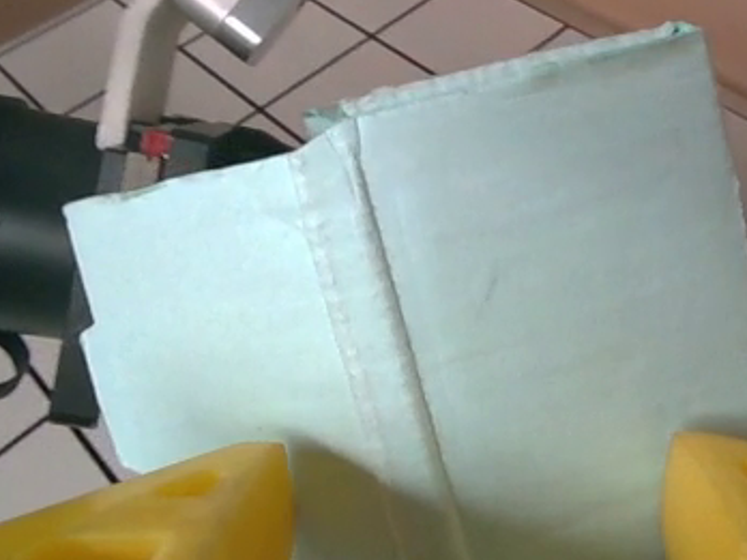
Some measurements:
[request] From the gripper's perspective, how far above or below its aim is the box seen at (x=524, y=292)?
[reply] 0.021m up
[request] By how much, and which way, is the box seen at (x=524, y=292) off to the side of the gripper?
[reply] 0.005m right
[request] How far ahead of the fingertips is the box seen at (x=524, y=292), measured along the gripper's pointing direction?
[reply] 0.006m
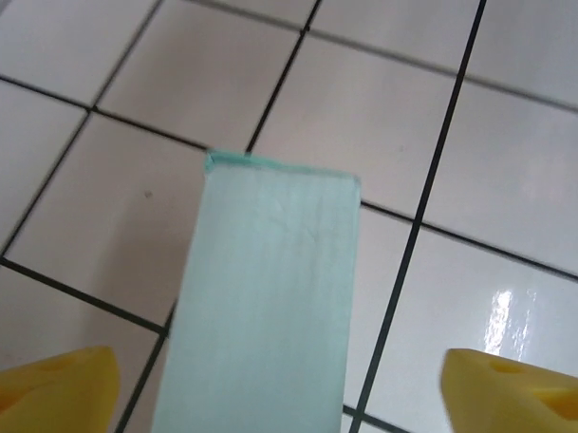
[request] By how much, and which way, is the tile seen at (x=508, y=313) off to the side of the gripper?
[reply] 0.113m right
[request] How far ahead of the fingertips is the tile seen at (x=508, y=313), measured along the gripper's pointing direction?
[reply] 0.077m
